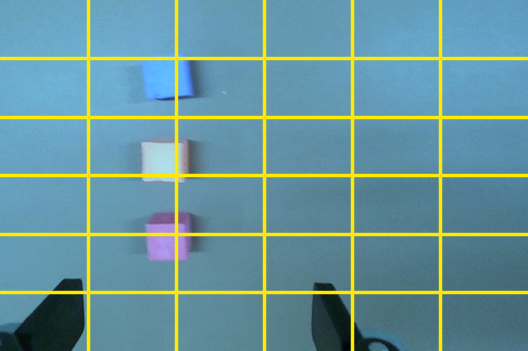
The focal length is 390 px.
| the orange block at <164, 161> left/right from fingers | 7.8 centimeters to the left. |
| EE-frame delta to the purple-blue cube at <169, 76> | 6.8 centimeters to the left, then 14.4 centimeters up, then 41.4 centimeters forward. |
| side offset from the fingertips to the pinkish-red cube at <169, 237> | 7.3 centimeters to the left. |
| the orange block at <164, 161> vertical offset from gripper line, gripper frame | 2.0 centimeters up. |
